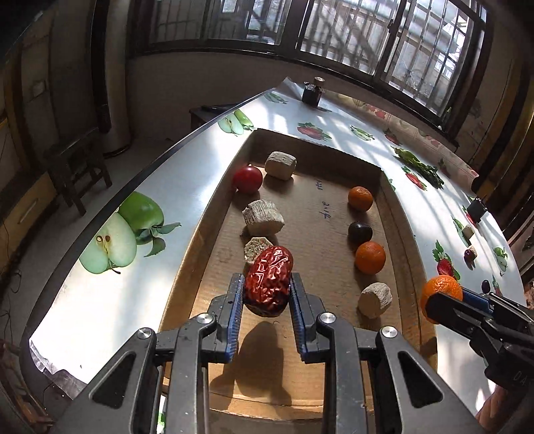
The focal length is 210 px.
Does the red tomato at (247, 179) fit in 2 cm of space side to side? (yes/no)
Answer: No.
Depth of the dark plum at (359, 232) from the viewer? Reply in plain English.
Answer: The estimated depth of the dark plum at (359, 232) from the camera is 19.3 cm.
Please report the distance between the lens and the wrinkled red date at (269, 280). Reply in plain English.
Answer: The wrinkled red date at (269, 280) lies at roughly 10.5 cm from the camera.
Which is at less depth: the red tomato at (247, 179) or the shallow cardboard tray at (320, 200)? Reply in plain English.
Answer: In the comparison between the red tomato at (247, 179) and the shallow cardboard tray at (320, 200), the closer to the camera is the red tomato.
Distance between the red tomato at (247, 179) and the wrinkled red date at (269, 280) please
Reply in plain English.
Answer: The red tomato at (247, 179) and the wrinkled red date at (269, 280) sit about 12.8 cm from each other.
